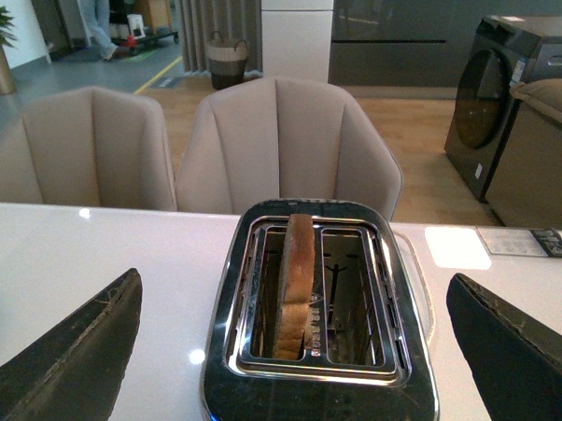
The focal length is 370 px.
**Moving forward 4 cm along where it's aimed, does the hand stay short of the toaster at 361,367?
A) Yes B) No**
A)

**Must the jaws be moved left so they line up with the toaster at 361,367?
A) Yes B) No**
B)

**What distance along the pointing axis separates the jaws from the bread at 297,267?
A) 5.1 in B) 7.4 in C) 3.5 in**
A)

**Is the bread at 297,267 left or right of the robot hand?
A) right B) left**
A)

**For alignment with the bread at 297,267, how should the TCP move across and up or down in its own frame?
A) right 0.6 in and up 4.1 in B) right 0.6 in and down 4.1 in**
B)

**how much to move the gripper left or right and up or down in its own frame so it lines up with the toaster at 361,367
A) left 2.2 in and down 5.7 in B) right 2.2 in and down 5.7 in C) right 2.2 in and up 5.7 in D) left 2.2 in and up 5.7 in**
B)

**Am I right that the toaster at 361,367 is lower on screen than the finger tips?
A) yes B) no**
A)

